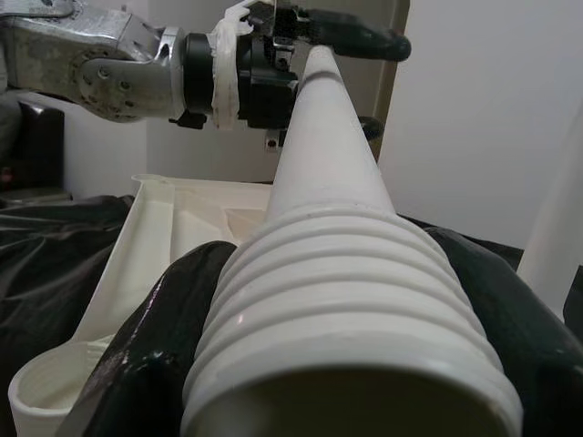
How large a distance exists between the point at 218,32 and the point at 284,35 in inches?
1.56

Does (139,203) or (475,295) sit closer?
(475,295)

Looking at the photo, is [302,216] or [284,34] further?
[284,34]

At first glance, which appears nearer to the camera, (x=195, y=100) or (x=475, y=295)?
(x=475, y=295)

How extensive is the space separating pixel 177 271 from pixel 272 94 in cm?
16.4

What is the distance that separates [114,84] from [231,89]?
6.5 cm

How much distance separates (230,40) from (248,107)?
1.49 inches

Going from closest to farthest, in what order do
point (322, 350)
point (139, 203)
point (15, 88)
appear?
point (322, 350) < point (15, 88) < point (139, 203)

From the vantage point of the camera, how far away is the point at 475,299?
0.213 ft

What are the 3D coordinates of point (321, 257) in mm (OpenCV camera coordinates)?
(5, 7, 58)

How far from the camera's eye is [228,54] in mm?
208

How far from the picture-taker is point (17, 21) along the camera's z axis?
7.33 inches

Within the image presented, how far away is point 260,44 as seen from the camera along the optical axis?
21.2cm

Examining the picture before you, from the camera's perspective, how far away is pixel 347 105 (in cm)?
15.8

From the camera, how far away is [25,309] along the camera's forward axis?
0.917ft

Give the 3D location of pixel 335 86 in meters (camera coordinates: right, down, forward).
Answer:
(0.021, -0.060, 0.176)

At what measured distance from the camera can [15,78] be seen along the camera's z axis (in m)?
0.20

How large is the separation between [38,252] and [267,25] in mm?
321

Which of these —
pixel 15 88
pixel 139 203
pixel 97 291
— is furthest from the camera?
pixel 139 203

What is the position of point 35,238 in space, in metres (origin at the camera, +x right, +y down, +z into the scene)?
(-0.274, 0.029, 0.396)

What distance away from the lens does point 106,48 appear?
19.4 cm

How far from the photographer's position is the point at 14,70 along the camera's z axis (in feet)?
0.65
